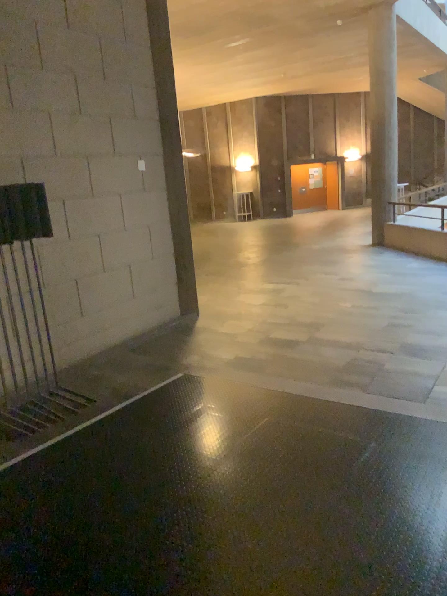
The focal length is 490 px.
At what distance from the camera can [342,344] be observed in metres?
4.97

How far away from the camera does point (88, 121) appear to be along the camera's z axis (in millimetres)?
4996

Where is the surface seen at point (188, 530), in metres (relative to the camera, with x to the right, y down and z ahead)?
(-0.16, 1.13, 2.33)

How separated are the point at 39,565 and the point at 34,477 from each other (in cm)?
77

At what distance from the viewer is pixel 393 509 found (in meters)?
2.40

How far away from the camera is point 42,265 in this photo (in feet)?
15.3

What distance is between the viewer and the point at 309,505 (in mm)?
2473

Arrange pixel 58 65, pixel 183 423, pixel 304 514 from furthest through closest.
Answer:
pixel 58 65
pixel 183 423
pixel 304 514

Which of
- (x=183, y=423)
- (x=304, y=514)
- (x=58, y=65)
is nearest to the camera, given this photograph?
(x=304, y=514)

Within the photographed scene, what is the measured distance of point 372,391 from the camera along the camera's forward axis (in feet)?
12.7

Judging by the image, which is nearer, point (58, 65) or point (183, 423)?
point (183, 423)

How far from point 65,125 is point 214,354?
2659 millimetres

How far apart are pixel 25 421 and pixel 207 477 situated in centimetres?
175

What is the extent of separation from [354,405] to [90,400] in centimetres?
210

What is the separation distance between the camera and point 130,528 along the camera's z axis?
93.2 inches

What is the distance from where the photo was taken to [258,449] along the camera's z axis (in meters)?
3.06

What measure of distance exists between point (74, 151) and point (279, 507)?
387 centimetres

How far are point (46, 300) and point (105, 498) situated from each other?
8.49 ft

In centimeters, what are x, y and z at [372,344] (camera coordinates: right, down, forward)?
(149, 53, 489)

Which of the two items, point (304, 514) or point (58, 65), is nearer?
point (304, 514)

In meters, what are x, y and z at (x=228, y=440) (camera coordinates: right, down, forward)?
(0.04, 0.96, 3.20)

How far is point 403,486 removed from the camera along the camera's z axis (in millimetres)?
2580
